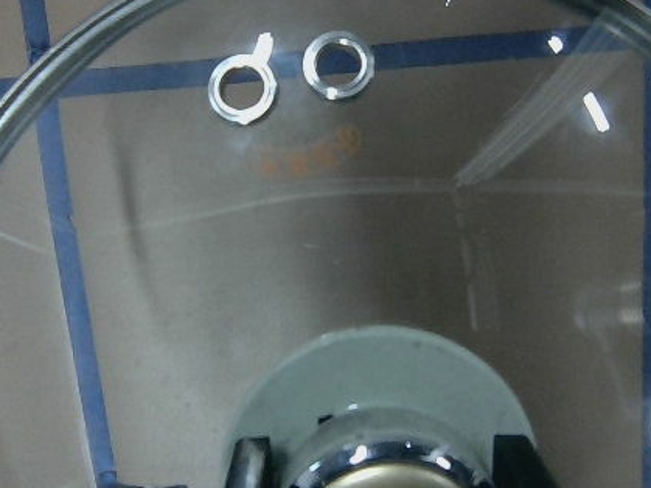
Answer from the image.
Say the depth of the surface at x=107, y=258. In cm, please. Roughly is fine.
Looks like 30 centimeters.
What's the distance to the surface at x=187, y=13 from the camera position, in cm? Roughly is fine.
Estimated at 27 centimeters.
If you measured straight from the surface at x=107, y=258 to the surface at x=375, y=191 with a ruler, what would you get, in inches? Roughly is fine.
That's roughly 4 inches.
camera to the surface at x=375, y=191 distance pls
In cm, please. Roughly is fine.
Approximately 29 centimeters.
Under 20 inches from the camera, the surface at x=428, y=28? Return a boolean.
True
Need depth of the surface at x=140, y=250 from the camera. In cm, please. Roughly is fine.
Around 30 centimeters.
